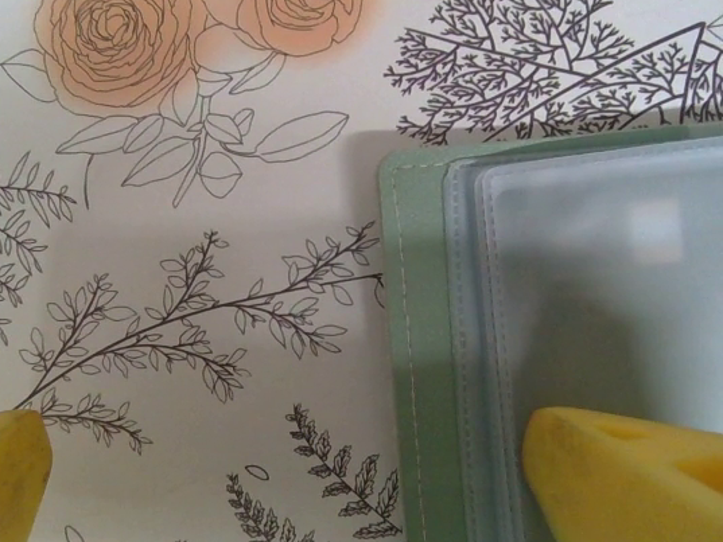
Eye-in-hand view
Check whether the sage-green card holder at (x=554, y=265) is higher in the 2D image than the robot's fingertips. yes
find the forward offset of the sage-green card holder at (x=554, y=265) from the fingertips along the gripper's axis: 12 mm
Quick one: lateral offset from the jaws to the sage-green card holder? 44 mm to the right
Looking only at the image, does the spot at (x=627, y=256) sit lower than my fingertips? no
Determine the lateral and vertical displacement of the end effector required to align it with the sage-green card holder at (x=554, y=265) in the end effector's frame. 44 mm to the right, 27 mm up
